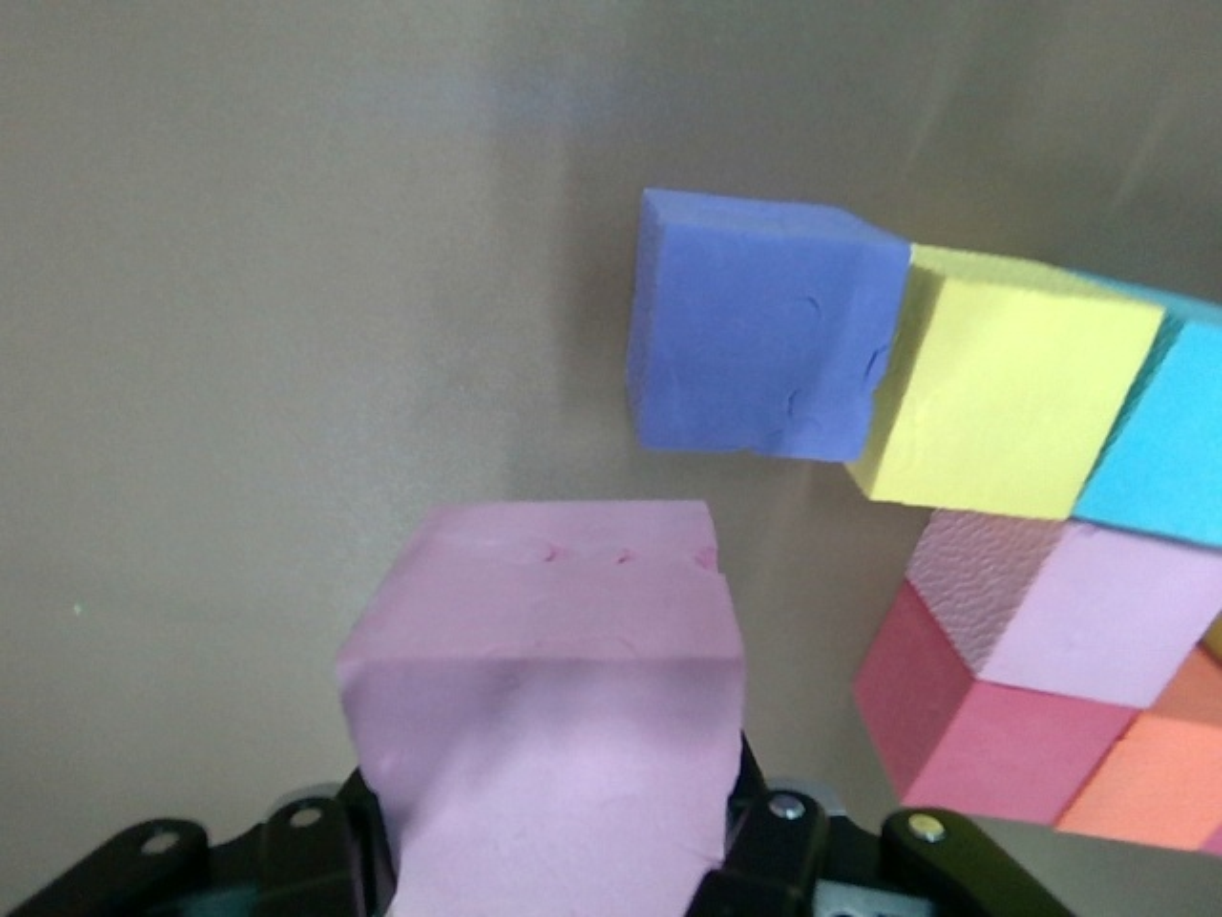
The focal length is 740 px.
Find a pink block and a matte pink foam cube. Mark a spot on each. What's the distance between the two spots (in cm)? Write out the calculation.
Pink block: pixel (541, 667), depth: about 10.7 cm
Matte pink foam cube: pixel (965, 744), depth: about 24.5 cm
Offset in the image plane: about 14.3 cm
Depth offset = 24.5 - 10.7 = 13.8 cm
Total distance = sqrt(offset in the image plane^2 + depth offset^2) = sqrt(14.3^2 + 13.8^2) = 19.9 cm
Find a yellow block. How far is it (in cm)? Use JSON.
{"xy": [1016, 354], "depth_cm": 18.2}
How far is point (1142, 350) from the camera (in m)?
0.18
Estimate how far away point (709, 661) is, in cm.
10.7
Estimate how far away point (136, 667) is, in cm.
29.4
